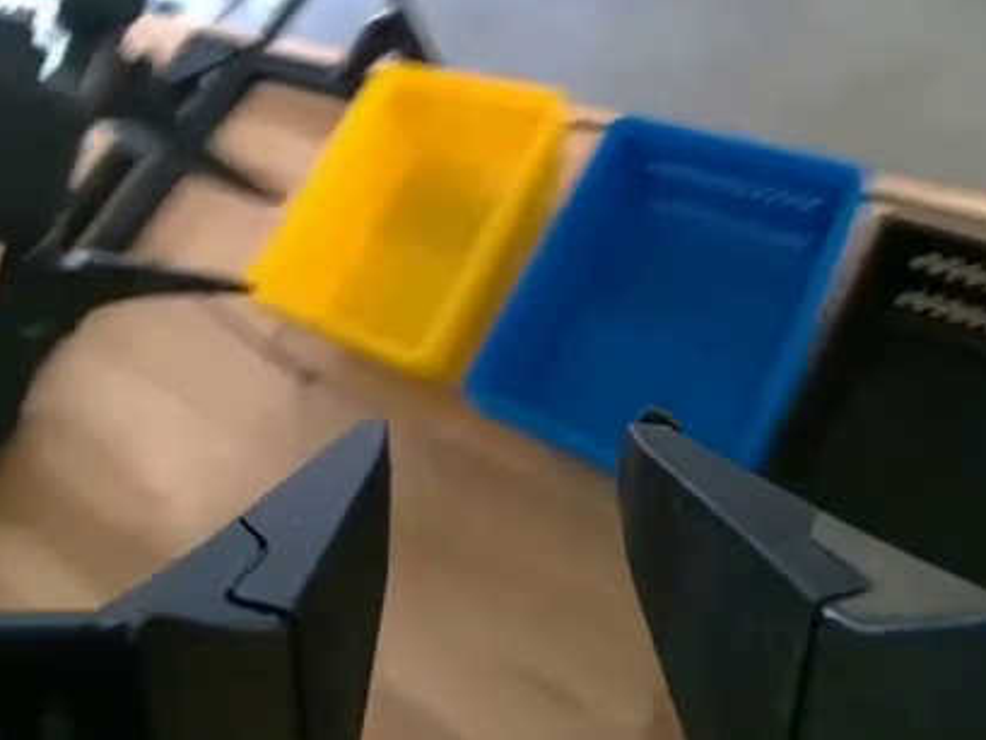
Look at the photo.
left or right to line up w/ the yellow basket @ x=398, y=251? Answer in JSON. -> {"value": "left"}
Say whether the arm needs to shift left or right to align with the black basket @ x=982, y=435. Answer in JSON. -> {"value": "right"}
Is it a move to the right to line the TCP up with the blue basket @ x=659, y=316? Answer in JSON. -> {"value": true}
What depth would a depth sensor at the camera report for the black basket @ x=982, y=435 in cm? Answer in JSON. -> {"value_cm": 34.1}
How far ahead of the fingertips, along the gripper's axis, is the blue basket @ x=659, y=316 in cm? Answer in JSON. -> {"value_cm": 30.0}
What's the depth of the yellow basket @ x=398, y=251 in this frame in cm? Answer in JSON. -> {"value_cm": 49.5}
